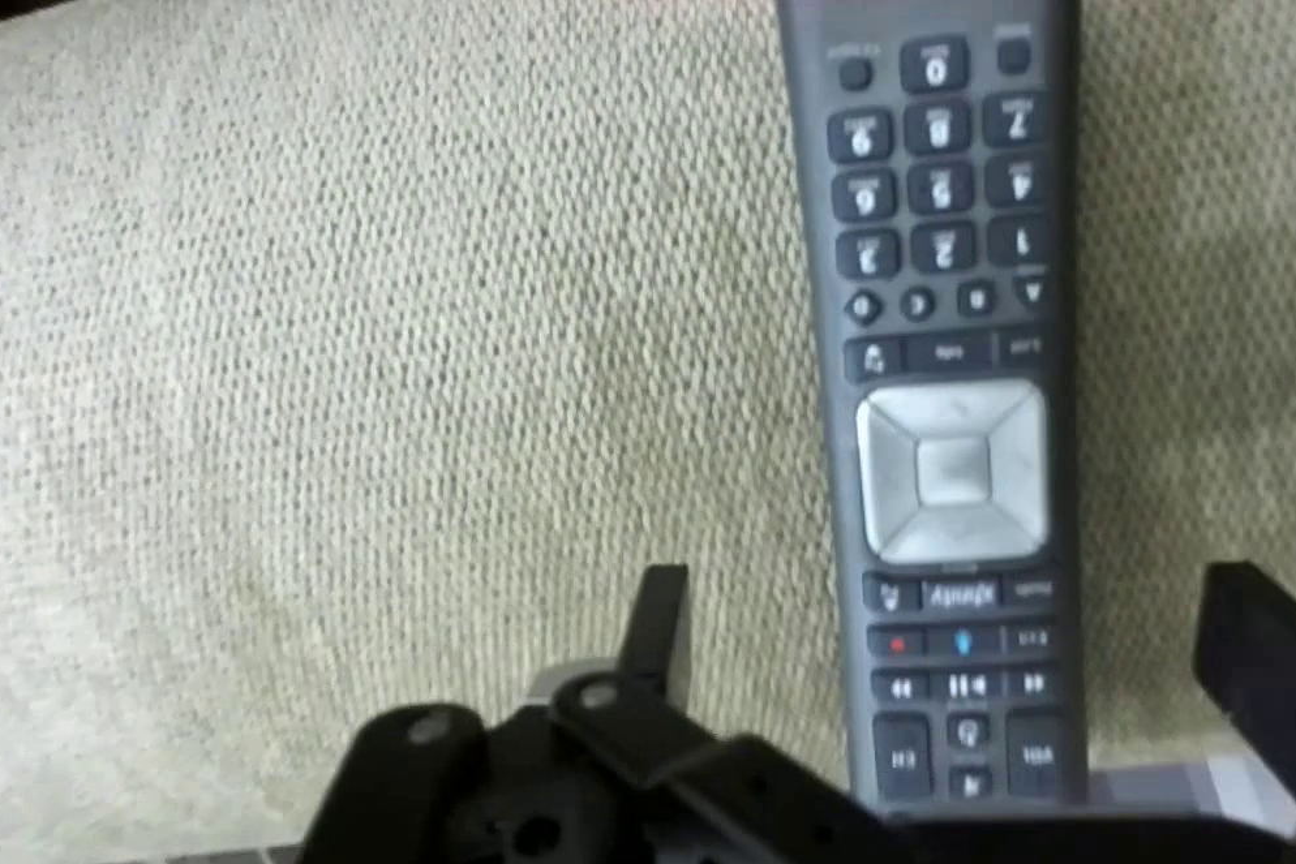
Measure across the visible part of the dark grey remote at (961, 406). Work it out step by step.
Physical size ≈ 4.6 cm
Edges: (823, 408), (1073, 406)
Size in pixels = √((1073 − 823)² + (408 − 406)²) = 250 px
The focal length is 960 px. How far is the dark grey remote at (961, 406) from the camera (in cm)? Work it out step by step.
Depth = focal length × physical size / size in pixels = 960 × 4.6 / 250 = 17.7 cm
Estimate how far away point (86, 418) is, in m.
0.221
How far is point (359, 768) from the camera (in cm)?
10.1
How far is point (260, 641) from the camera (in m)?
0.232
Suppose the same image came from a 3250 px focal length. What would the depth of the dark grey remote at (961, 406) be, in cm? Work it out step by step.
Depth = focal length × physical size / size in pixels = 3250 × 4.6 / 250 = 59.8 cm
